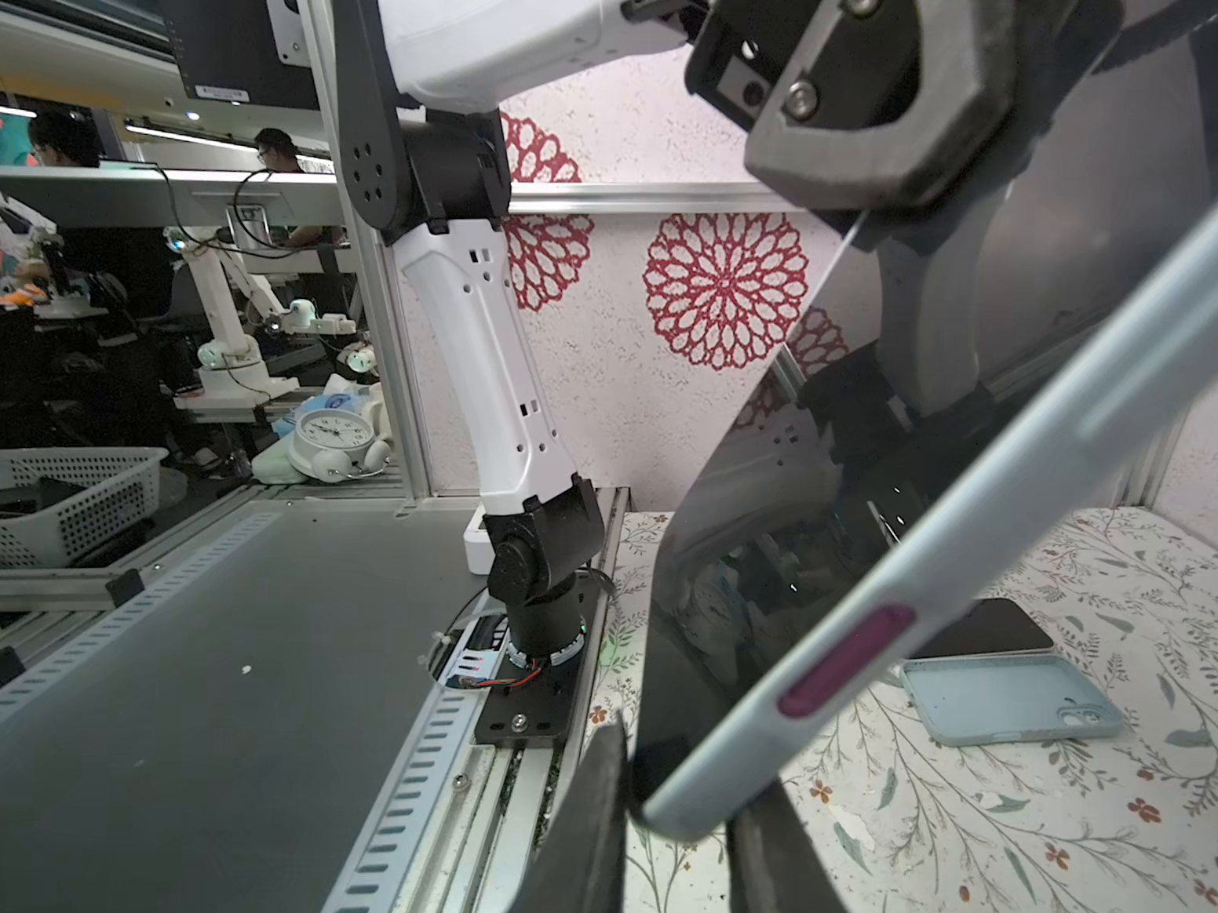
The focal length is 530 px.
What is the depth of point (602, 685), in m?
0.45
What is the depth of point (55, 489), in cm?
92.9
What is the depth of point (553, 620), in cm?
44.5
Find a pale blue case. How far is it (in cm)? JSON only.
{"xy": [1011, 697], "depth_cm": 42.8}
